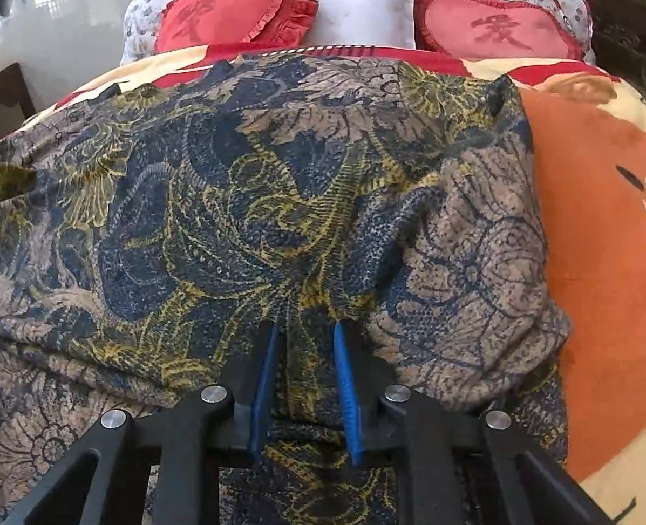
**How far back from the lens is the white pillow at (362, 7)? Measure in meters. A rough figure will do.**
0.51

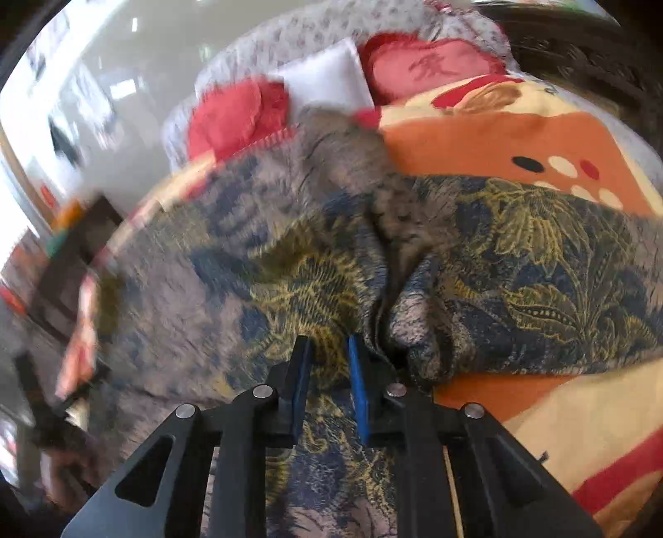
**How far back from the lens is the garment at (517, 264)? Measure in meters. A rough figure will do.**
0.12

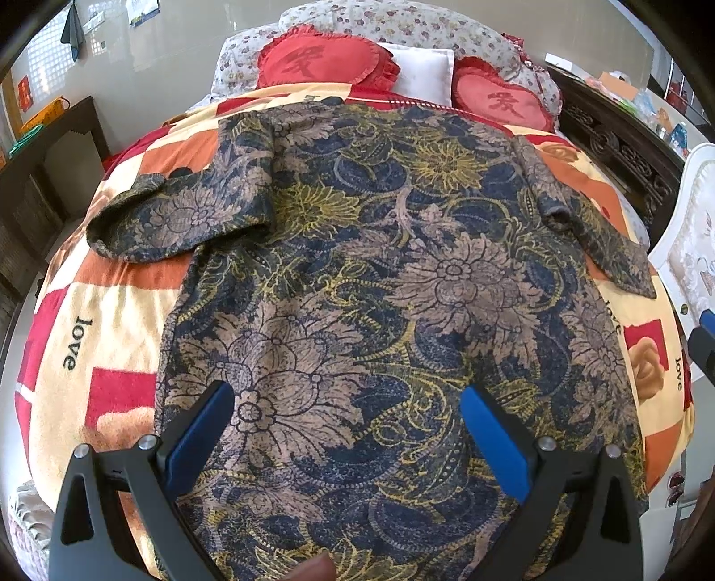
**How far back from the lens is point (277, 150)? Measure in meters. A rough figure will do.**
0.28

